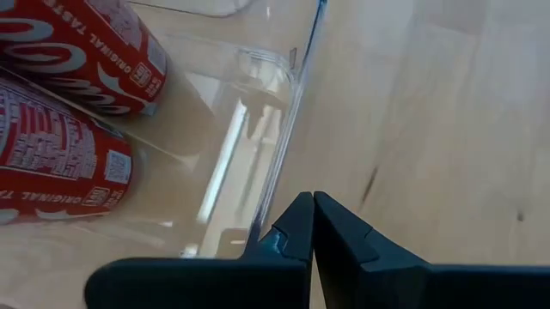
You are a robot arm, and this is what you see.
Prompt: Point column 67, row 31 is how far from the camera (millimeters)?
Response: approximately 116 millimeters

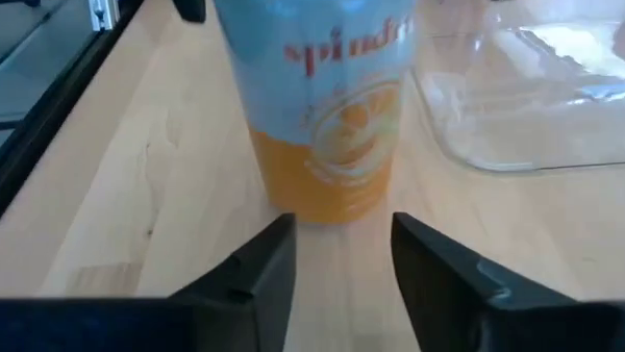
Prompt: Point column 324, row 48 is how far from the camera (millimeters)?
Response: approximately 97 millimeters

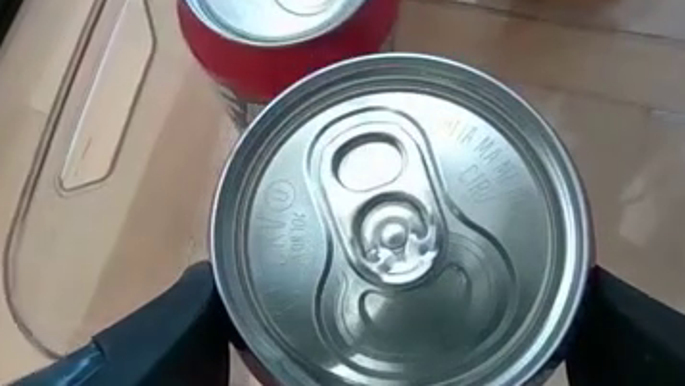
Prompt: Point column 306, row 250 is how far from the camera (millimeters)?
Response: approximately 88 millimeters

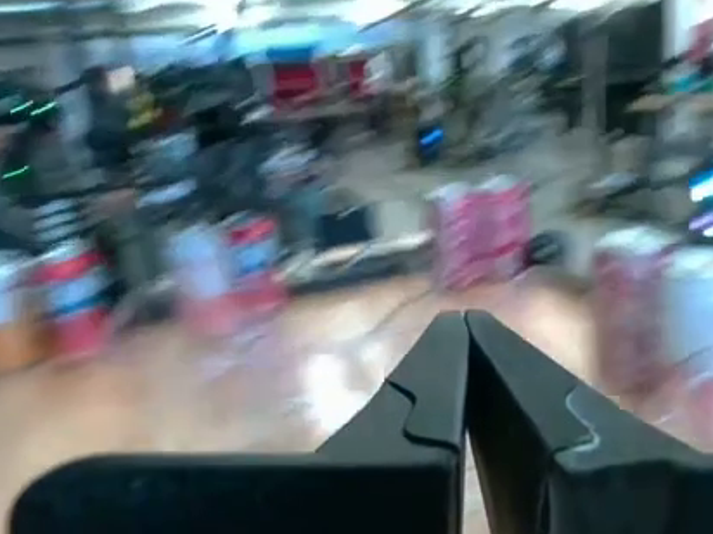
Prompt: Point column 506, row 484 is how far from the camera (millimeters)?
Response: approximately 80 millimeters

